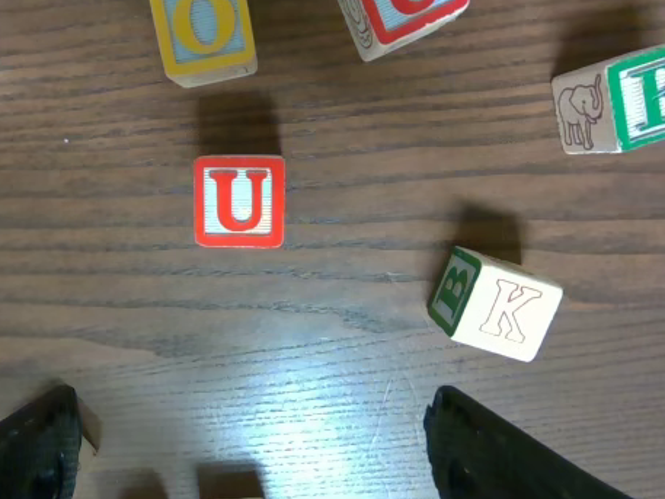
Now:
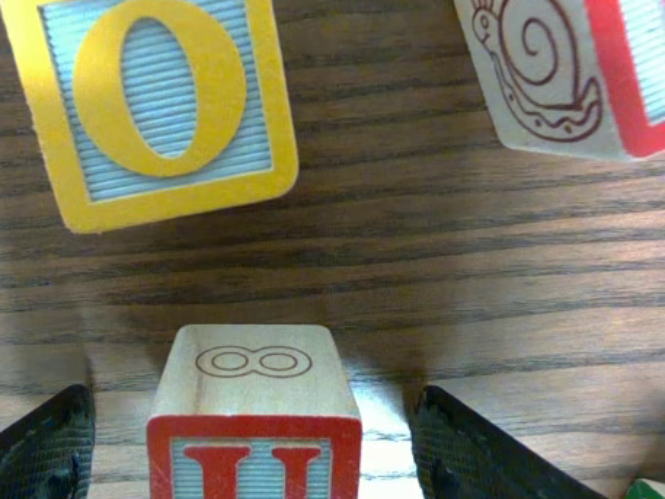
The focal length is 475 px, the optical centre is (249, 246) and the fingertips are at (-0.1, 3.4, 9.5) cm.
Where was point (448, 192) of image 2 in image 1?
[338, 85]
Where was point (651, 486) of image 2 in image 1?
[463, 250]
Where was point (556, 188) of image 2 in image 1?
[392, 82]
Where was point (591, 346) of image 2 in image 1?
[419, 169]
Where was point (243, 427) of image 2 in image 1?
[234, 162]
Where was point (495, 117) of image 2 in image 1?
[356, 46]
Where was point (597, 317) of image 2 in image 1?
[421, 152]
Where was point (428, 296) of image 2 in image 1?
[332, 140]
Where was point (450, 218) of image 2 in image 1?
[339, 98]
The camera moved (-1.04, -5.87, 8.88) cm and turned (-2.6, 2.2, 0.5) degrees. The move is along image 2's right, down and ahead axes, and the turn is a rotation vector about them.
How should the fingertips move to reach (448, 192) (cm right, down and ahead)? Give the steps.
Match in image 1: (338, 85)
Lens distortion: small
Corrected for the turn = (338, 85) rotated by (2.6, -2.2, -0.5) degrees = (319, 61)
Disparity in y = 61 - 192 = -131 px
Pixels from centre = 61 - 246 = -185 px
Depth = (focal length × move down - pixels from centre × move ahead) / disparity = (475 × (-5.87) - (-185) × 8.88) / (-131) = (-2788.25 - (-1642.8)) / (-131) = -1145.45 / (-131) = 8.7 cm
Right of the camera = (x - centre x) × depth / focal length = (448 - 249) × 8.7 / 475 = 3.6 cm
Down from the camera = (y - centre y) × depth / focal length = (192 - 246) × 8.7 / 475 = -1.0 cm
Offset = (right, down, depth) - fingertips = (3.6, -1.0, 8.7) - (-0.1, 3.4, 9.5) = (3.7, -4.4, -0.8) cm
Between the fingers? no
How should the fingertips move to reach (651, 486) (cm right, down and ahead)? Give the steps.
Match in image 1: (463, 250)
Lens distortion: small
Corrected for the turn = (463, 250) rotated by (2.6, -2.2, -0.5) degrees = (441, 227)
Disparity in y = 227 - 486 = -259 px
Pixels from centre = 227 - 246 = -19 px
Depth = (focal length × move down - pixels from centre × move ahead) / disparity = (475 × (-5.87) - (-19) × 8.88) / (-259) = (-2788.25 - (-168.72)) / (-259) = -2619.53 / (-259) = 10.1 cm
Right of the camera ≈ 8.7 cm
Down from the camera ≈ 5.2 cm
Offset = (right, down, depth) - fingertips = (8.7, 5.2, 10.1) - (-0.1, 3.4, 9.5) = (8.8, 1.8, 0.6) cm
Between the fingers? no
